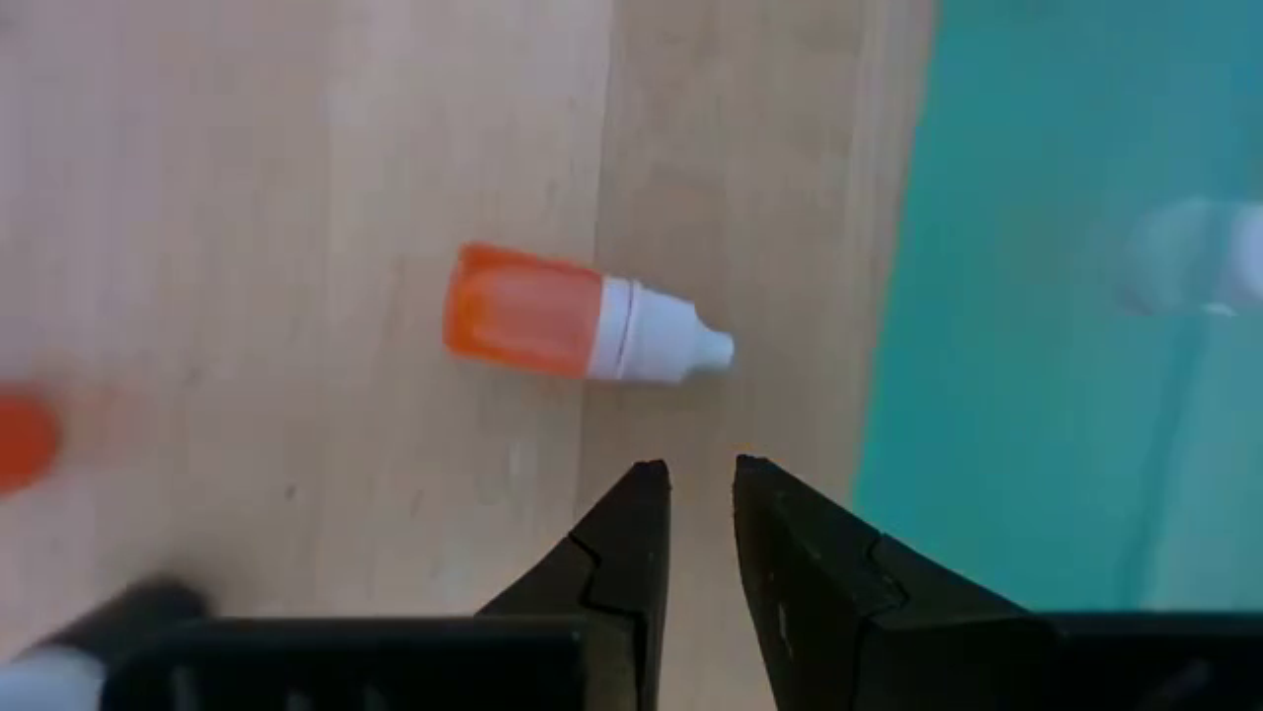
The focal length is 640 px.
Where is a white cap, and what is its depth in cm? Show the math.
Pixel: (656, 344)
Endpoints: (657, 382), (673, 296)
Apparent span = √((673 - 657)² + (382 - 296)²) = 87 px
True span ≈ 1.5 cm
Distance = focal length × true span / apparent span = 640 × 1.5 / 87 = 11.0 cm
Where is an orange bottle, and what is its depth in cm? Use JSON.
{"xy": [28, 421], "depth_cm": 10.2}
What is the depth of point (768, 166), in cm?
12.4
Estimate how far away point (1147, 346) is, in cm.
14.1
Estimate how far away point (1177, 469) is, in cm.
14.6
